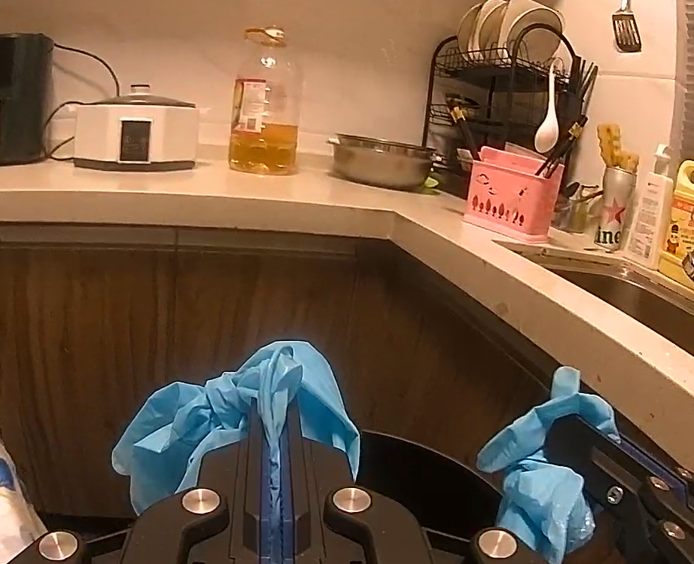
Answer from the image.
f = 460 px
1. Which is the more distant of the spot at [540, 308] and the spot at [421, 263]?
spot at [421, 263]
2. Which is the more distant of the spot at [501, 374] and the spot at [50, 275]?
spot at [50, 275]
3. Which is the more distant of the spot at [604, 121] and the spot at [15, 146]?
spot at [604, 121]
